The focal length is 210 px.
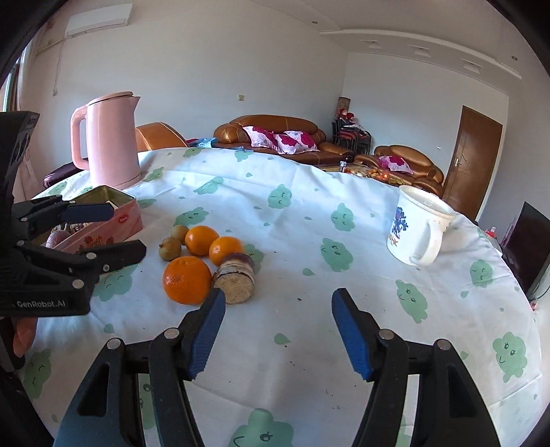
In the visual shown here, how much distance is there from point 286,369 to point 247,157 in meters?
0.401

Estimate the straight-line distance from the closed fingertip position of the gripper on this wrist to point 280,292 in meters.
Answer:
0.078

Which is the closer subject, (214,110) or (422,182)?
(214,110)

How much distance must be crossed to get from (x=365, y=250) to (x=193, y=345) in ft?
0.885

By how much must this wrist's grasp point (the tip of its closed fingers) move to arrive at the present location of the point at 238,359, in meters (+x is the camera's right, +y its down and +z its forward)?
(-0.031, 0.058, 0.011)

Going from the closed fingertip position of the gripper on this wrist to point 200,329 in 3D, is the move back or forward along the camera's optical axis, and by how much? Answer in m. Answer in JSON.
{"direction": "back", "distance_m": 0.051}

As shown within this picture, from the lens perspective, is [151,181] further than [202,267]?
Yes

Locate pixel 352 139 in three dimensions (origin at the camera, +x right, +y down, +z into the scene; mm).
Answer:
(1382, -1795, 3415)

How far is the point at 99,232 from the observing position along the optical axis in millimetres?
192

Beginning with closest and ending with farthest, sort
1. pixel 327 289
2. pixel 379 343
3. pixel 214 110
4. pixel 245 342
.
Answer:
pixel 379 343 < pixel 245 342 < pixel 327 289 < pixel 214 110

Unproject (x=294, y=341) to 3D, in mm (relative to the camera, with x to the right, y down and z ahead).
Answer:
(14, 87, 160)

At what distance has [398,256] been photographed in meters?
0.274

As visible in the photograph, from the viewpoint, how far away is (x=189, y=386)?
11.4 cm

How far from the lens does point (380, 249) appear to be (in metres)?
0.294

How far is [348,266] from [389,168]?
3.214 metres

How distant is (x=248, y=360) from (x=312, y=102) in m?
4.194

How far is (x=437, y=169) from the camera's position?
8.834 feet

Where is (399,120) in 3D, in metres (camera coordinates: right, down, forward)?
(2.337, -2.235, 3.099)

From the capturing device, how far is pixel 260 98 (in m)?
2.675

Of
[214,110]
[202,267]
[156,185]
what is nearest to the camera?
[202,267]

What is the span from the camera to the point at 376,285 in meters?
0.226

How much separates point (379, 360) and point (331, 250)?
0.701 feet

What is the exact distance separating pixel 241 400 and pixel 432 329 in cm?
20.5

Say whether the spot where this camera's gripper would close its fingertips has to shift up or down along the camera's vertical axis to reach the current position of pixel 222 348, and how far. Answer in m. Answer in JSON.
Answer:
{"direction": "down", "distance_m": 0.052}

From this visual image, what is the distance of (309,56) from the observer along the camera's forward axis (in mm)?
2709

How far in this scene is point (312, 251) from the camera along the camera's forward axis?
0.873ft
